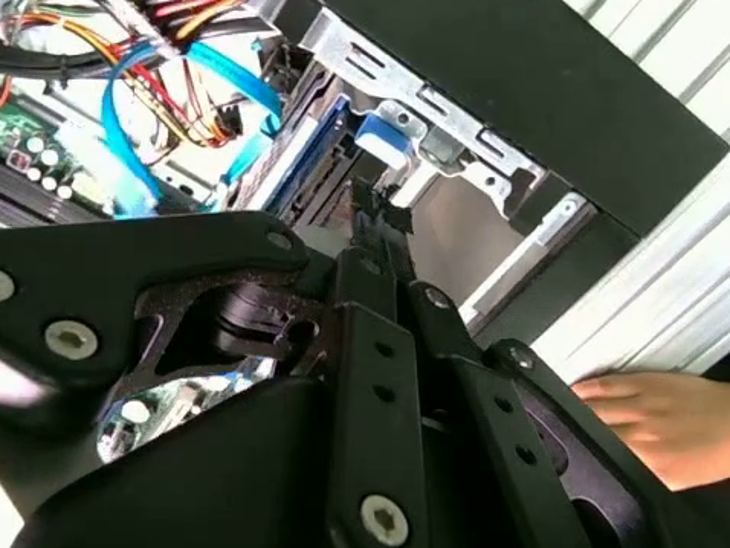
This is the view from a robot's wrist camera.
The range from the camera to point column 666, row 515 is 9.7 cm.
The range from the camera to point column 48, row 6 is 28.0 cm.
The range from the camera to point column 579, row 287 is 20.5 cm.
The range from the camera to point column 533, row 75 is 16.8 cm.
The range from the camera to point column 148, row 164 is 33.7 cm.
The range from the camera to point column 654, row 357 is 45.9 cm.
